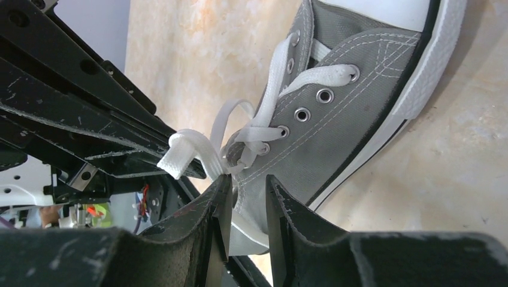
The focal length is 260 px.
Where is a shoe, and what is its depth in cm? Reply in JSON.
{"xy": [362, 55], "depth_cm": 12.3}
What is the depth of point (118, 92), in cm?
13.1
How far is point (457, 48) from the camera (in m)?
0.13
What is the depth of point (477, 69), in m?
0.12
